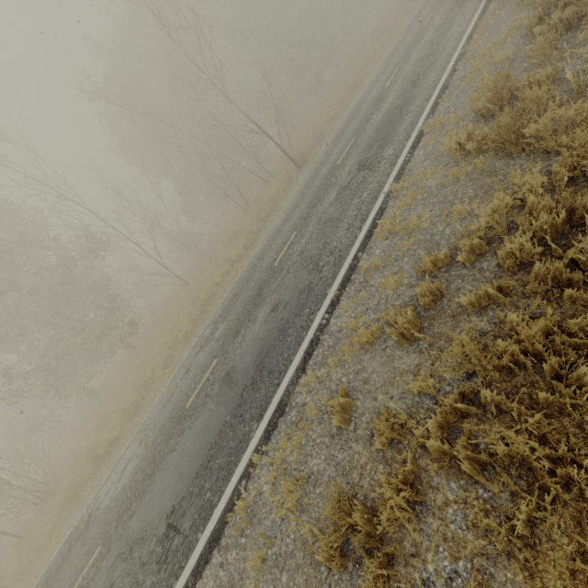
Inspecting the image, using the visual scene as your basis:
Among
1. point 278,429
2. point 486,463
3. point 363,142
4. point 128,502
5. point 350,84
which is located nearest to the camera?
point 486,463

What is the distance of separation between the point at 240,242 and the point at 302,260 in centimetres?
811

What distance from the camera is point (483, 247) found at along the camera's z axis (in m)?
4.21

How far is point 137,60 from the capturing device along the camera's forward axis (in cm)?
2638

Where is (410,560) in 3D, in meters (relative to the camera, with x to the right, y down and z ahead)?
(1.10, 2.53, 2.79)

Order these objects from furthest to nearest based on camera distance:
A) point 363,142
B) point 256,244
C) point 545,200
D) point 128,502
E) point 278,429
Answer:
point 256,244
point 363,142
point 128,502
point 278,429
point 545,200

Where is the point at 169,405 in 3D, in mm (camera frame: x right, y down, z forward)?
(-3947, 3539, 9320)

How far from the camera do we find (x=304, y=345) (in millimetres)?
5922

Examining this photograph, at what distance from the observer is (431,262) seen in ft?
15.3

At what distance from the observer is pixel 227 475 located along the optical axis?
5258 millimetres

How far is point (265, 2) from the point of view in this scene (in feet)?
87.9

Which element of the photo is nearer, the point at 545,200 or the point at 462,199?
the point at 545,200

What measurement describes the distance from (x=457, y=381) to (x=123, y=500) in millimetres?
8705

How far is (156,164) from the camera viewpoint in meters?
26.4

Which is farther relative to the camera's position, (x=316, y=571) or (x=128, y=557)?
(x=128, y=557)

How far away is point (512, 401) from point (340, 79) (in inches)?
1268

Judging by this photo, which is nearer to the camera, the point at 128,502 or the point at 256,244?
the point at 128,502

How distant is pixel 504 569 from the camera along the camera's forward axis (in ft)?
7.83

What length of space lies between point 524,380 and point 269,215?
48.6 ft

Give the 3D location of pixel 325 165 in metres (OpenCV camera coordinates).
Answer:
(1.37, -5.52, 12.66)

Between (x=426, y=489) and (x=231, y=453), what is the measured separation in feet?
12.1

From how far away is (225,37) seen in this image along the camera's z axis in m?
25.8

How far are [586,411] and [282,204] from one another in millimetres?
14086
